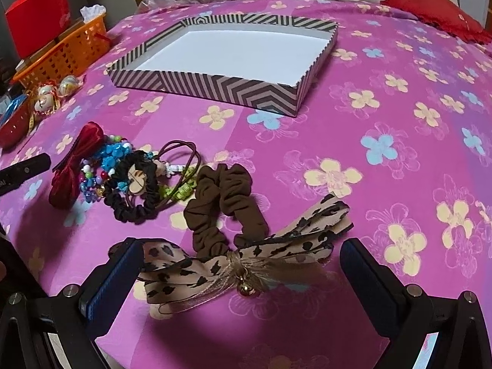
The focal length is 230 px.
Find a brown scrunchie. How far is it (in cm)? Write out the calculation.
Position in the image: (225, 204)
Endpoints: (185, 220), (253, 196)
Size in the image = √((253 − 185)² + (220 − 196)²) = 72 px
Actual size ≈ 4.9 cm
Depth = focal length × actual size / size in the image = 230 × 4.9 / 72 = 15.7 cm
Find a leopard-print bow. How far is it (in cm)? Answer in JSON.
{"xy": [236, 265], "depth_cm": 13.1}
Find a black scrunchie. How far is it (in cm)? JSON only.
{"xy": [130, 204], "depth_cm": 18.7}
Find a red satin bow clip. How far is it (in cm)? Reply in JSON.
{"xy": [72, 170], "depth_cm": 21.2}
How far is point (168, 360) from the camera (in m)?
0.111
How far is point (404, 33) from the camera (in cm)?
35.0
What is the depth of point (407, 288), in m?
0.060
